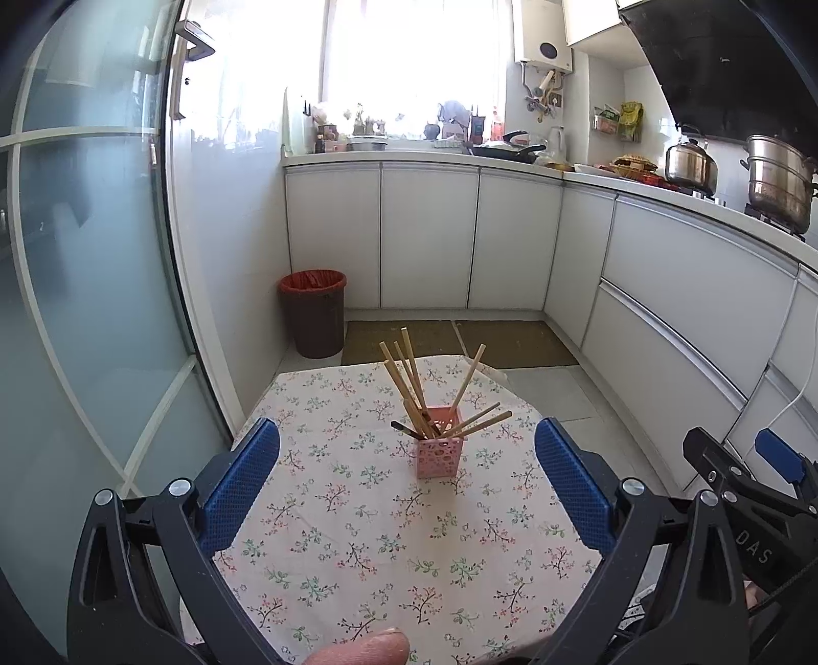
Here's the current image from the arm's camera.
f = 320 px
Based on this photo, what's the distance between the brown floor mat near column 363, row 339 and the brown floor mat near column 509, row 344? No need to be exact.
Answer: 65cm
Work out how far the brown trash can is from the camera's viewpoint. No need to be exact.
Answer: 110cm
